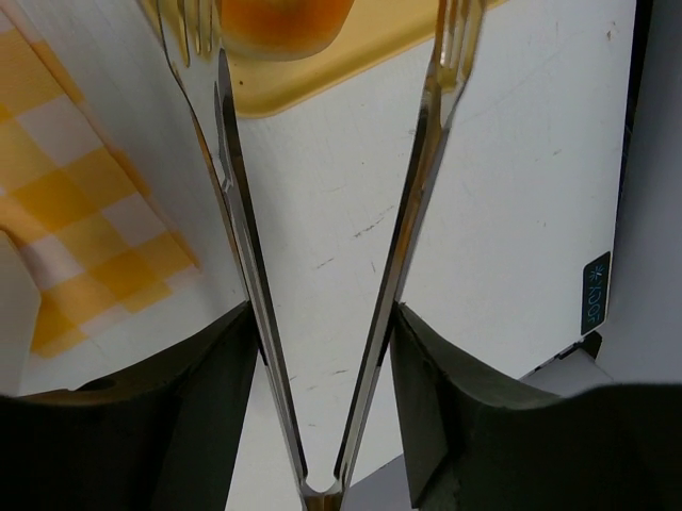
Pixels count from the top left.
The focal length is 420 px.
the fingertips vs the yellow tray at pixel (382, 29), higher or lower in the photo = lower
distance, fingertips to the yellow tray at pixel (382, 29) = 15.7 cm
